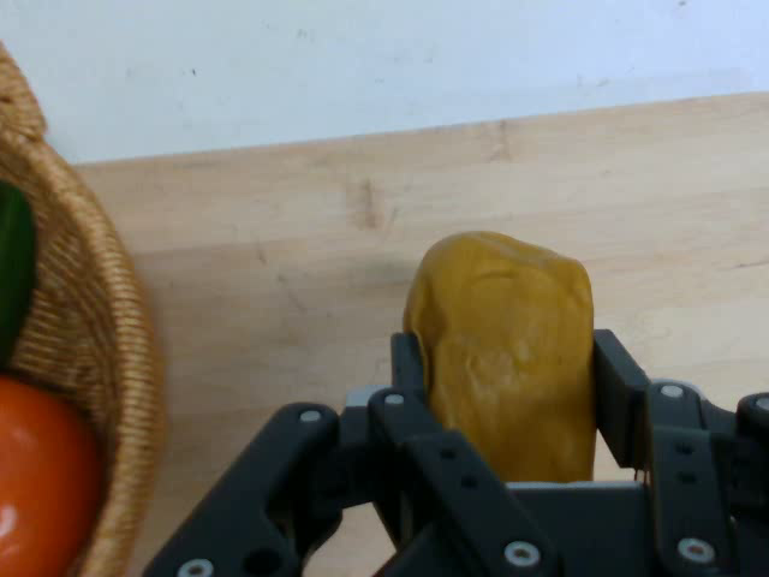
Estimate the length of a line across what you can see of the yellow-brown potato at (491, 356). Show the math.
Real size ~ 4.2 cm
Edges: (422, 358), (593, 354)
Apparent size = sqrt((593 - 422)**2 + (358 - 354)**2) = 171 px
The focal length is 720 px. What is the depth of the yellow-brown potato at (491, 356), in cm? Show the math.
Depth = focal length * real size / apparent size = 720 * 4.2 / 171 = 17.7 cm
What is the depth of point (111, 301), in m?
0.236
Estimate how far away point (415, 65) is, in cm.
35.2
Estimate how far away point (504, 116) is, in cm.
35.0
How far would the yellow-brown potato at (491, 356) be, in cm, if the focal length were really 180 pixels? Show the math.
Depth = focal length * real size / apparent size = 180 * 4.2 / 171 = 4.4 cm
